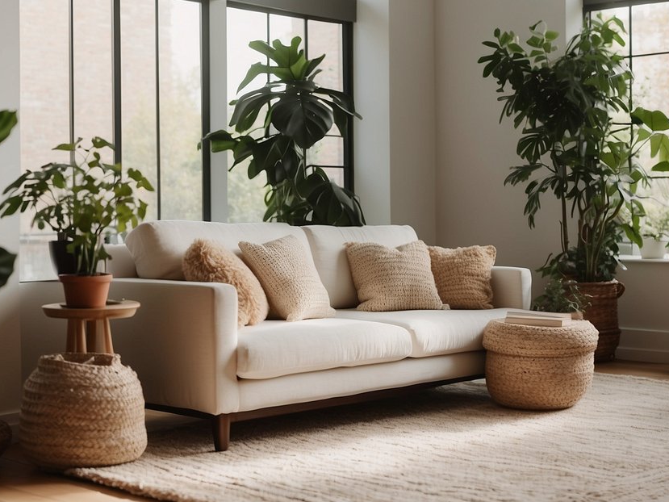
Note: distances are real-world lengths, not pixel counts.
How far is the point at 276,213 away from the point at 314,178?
13.0 inches

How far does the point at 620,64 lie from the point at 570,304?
1.96 meters

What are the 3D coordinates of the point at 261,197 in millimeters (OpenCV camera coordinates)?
(-475, -347, 6699)

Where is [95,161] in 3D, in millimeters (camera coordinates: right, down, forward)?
(-938, -353, 4045)

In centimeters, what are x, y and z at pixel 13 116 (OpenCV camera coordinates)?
(-88, -37, 282)

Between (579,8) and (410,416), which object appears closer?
(410,416)

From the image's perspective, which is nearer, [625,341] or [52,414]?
[52,414]

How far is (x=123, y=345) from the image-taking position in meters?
4.52

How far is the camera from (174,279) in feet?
15.1

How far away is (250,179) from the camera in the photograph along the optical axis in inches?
246

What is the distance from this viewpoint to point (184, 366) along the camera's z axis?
4199 millimetres

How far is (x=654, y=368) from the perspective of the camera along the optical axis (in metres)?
6.43

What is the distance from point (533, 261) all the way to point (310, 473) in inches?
147

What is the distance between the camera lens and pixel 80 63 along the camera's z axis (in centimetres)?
556

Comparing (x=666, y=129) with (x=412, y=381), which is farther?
(x=666, y=129)

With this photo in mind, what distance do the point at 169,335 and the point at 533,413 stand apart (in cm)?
181

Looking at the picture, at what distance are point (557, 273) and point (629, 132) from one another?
3.93 ft

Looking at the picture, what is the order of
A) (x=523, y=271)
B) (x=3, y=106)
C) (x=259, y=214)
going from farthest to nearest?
(x=259, y=214) > (x=523, y=271) > (x=3, y=106)

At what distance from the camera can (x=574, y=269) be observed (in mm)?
6566

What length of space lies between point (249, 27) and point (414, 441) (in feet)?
10.9

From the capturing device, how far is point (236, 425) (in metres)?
4.77

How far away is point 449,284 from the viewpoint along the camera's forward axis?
18.2ft

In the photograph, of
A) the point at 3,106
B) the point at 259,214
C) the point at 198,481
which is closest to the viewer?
the point at 198,481
